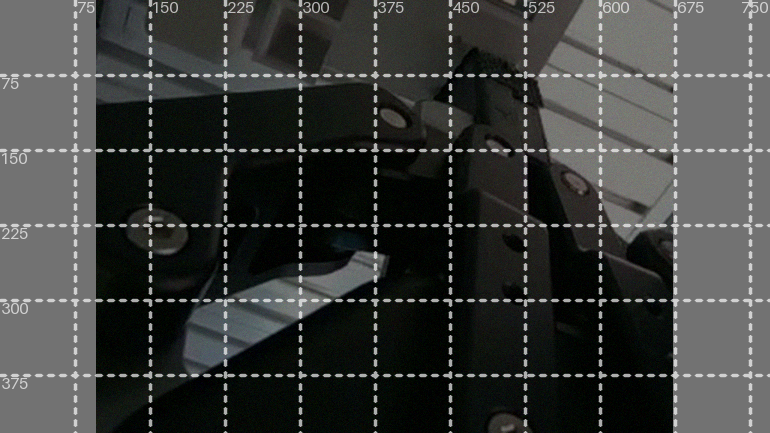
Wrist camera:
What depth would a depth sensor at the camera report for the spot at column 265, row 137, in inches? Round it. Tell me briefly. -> The depth is 4 inches.
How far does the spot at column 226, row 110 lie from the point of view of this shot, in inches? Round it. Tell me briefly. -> About 4 inches.
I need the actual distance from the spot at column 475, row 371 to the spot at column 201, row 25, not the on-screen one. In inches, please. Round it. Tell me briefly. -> The distance is about 7 inches.
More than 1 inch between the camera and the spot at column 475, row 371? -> Yes
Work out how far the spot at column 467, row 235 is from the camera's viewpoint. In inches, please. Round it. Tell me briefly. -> Approximately 4 inches.
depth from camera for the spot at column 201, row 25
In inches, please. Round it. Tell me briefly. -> About 9 inches from the camera.
